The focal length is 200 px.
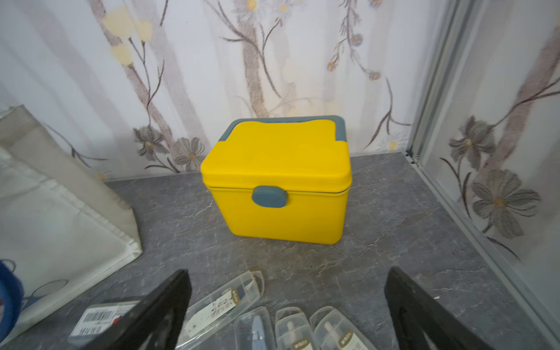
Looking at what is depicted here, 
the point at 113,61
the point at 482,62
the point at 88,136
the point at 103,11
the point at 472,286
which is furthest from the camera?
the point at 88,136

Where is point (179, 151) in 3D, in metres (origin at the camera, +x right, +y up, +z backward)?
(-0.277, 0.047, -0.522)

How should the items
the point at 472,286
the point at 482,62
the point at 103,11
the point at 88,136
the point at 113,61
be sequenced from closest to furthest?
the point at 472,286
the point at 482,62
the point at 103,11
the point at 113,61
the point at 88,136

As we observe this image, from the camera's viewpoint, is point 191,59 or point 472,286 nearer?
point 472,286

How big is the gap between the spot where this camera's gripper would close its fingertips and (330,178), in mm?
159

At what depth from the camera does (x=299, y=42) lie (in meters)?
0.389

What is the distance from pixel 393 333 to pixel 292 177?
216 millimetres

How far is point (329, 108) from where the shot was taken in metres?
0.457

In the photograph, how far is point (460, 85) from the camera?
1.263 feet

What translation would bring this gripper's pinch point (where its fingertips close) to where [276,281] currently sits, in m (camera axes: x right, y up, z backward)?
(-0.011, -0.108, -0.206)

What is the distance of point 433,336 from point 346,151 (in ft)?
0.728

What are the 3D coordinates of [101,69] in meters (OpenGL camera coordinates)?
(-0.392, 0.201, -0.423)

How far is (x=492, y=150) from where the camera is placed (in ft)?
1.120

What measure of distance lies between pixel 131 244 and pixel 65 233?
92 mm

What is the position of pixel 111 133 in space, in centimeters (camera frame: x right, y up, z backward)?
(-43.8, 8.7, -49.9)

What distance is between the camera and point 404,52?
0.393 metres

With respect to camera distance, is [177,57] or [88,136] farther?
[88,136]

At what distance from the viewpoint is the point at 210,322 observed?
0.259 metres

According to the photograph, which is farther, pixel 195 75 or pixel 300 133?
pixel 195 75

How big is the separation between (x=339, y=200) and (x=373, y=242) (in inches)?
4.99

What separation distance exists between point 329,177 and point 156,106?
44.5cm

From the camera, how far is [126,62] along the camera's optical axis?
1.362ft

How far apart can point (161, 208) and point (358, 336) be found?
442 millimetres

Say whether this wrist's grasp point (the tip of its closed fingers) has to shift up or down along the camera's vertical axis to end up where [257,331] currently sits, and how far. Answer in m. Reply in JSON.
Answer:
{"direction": "down", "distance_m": 0.145}

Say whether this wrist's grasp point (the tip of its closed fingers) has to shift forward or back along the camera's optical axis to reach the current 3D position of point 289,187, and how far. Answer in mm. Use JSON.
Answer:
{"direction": "forward", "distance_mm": 158}

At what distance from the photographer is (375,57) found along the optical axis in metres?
0.401

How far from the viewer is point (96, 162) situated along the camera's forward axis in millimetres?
545
